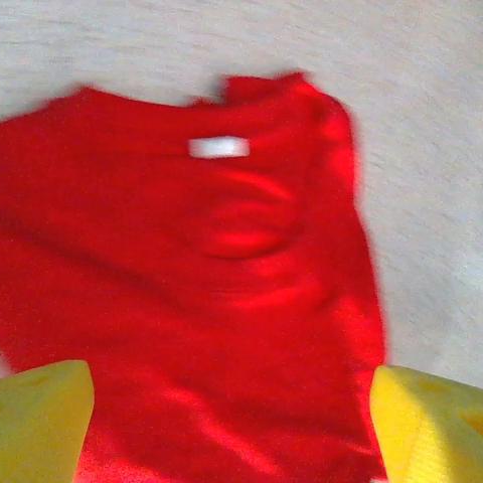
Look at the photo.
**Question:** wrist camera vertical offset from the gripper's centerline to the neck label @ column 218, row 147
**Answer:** 1.6 centimeters up

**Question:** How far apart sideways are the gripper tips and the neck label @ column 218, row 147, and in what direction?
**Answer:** 0.8 centimeters to the left

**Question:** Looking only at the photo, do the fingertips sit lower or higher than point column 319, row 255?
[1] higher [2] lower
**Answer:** [2] lower

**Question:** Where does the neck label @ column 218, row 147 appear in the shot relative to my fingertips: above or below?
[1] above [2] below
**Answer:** [1] above

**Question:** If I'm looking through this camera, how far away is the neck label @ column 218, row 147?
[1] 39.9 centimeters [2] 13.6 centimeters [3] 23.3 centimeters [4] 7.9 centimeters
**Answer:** [3] 23.3 centimeters

